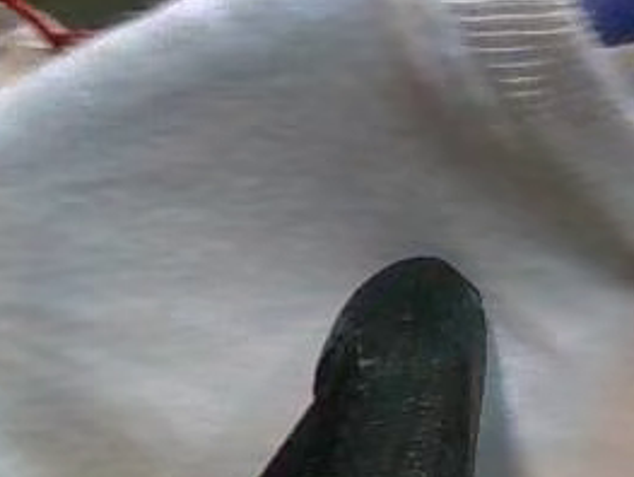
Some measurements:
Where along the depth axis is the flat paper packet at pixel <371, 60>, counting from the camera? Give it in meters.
not in view
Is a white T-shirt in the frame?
yes
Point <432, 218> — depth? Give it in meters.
0.100
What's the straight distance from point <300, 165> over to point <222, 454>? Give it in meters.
0.038
